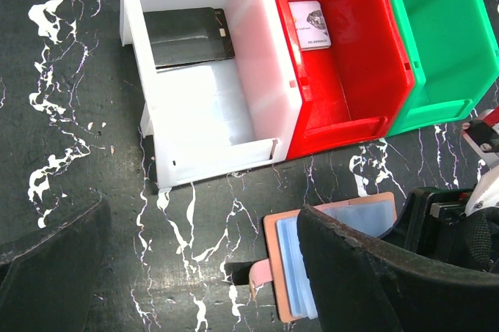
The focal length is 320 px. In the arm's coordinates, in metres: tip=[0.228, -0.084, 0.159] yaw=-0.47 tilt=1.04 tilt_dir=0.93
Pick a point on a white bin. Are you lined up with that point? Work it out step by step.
White bin: at (224, 105)
Where the gripper would land if lowered vertically: (159, 211)
Offset right in the picture ≈ 0.061 m
Offset up in the picture ≈ 0.105 m
Picture right, in the arm's axes = (cos(yaw), sin(yaw)) = (cos(-0.47), sin(-0.47)) = (0.892, -0.453)
Picture up, in the arm's axes = (-sin(yaw), cos(yaw)) = (0.453, 0.892)
Move = offset right × picture right + offset up × picture up = 0.061 × (0.892, -0.453) + 0.105 × (0.453, 0.892) = (0.102, 0.066) m
Goal = tip + move = (0.228, -0.084) + (0.102, 0.066) = (0.330, -0.018) m
Distance to move = √(0.102² + 0.066²) = 0.121 m
Lined up (within 0.02 m)? 0.121 ≥ 0.02, so no
